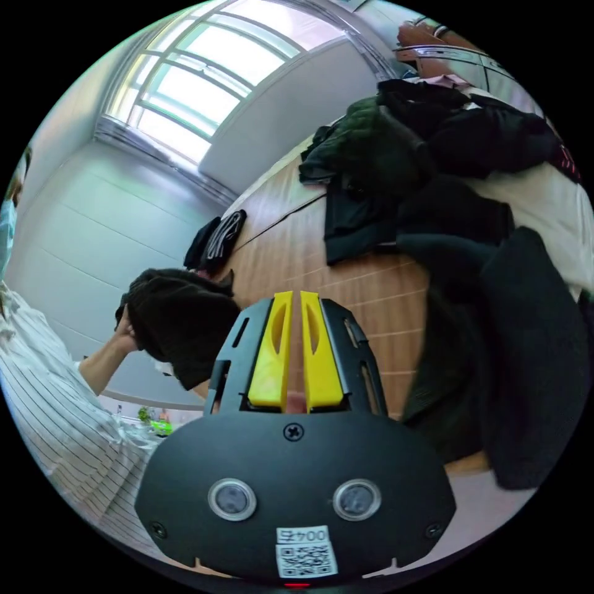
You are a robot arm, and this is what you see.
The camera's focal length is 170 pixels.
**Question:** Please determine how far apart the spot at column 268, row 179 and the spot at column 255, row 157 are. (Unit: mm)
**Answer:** 1231

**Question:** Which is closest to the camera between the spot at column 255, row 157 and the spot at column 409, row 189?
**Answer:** spot at column 409, row 189

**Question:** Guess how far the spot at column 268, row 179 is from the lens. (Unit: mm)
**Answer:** 1199

